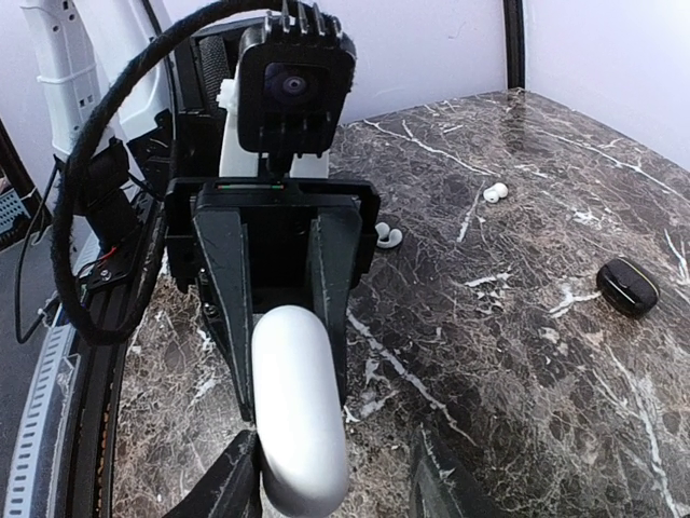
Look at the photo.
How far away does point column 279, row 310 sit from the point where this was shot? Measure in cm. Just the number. 11.5
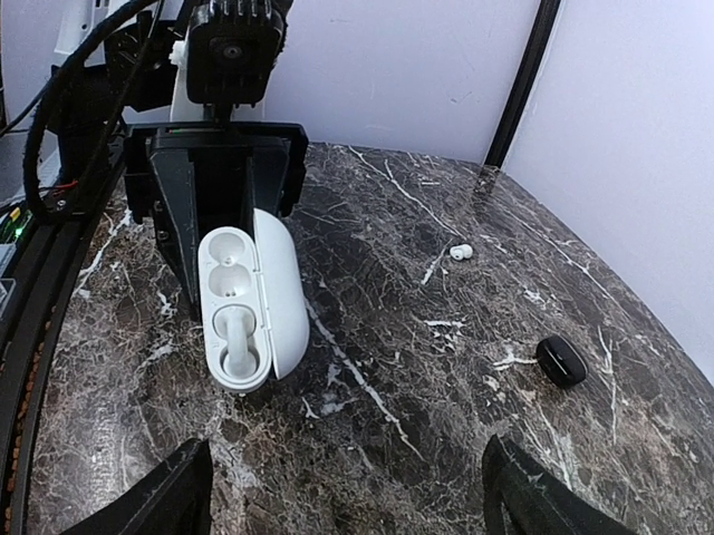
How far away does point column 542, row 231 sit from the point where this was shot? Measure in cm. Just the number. 55.5
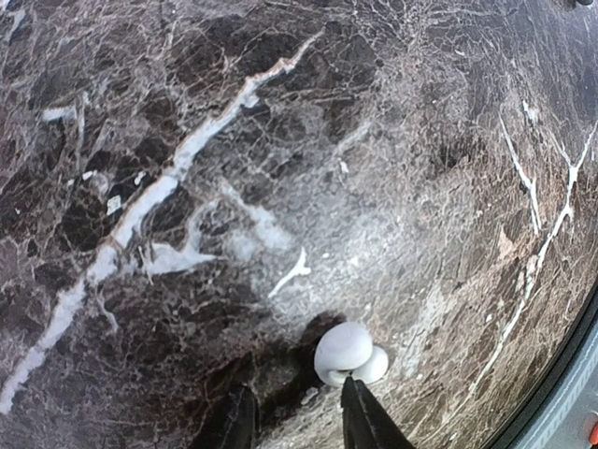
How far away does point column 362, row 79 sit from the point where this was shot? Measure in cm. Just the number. 10.1
